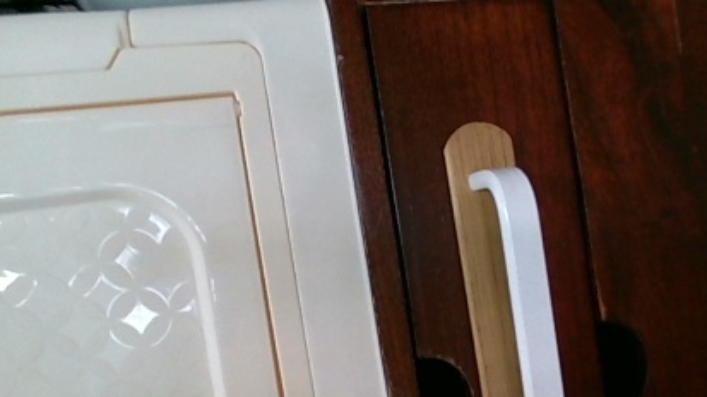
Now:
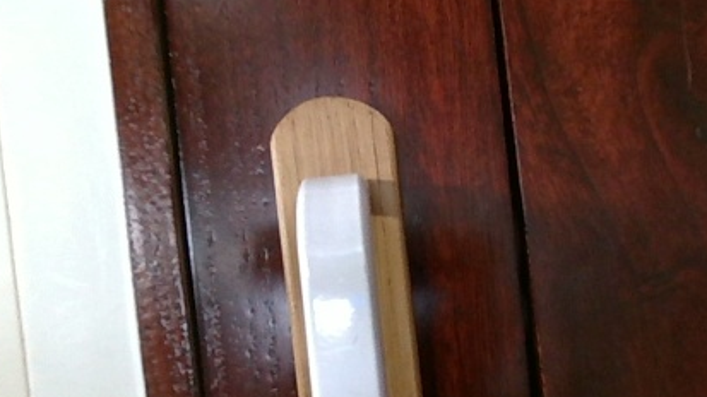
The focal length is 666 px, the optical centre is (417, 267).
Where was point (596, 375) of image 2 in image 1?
[623, 280]
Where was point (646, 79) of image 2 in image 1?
[641, 112]
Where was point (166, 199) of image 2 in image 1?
[382, 185]
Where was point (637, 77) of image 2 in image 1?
[637, 111]
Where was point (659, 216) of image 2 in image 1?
[652, 188]
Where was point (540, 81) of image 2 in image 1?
[587, 113]
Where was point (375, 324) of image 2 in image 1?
[537, 247]
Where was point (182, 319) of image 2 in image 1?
[392, 258]
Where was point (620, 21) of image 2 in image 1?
[627, 79]
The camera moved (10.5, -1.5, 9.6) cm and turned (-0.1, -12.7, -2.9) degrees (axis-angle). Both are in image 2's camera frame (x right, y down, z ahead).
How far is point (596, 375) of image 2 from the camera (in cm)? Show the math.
Match in image 1: (623, 280)
Lens distortion: small
With the camera's turn undone = (623, 280) rotated by (0.1, 12.7, 2.9) degrees = (799, 296)
Parallax in x = 799 - 596 = 203 px
Pixels from centre = 799 - 417 = 382 px
Depth = (focal length * move right - pixels from centre * move ahead) / parallax = (666 * 10.5 - 382 * 9.6) / 203 = (6993 - 3667.2) / 203 = 3325.8 / 203 = 16.4 cm
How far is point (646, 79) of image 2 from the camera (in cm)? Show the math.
Match in image 1: (641, 112)
Lens distortion: small
With the camera's turn undone = (641, 112) rotated by (0.1, 12.7, 2.9) degrees = (831, 110)
Parallax in x = 831 - 646 = 185 px
Pixels from centre = 831 - 417 = 414 px
Depth = (focal length * move right - pixels from centre * move ahead) / parallax = (666 * 10.5 - 414 * 9.6) / 185 = (6993 - 3974.4) / 185 = 3018.6 / 185 = 16.3 cm
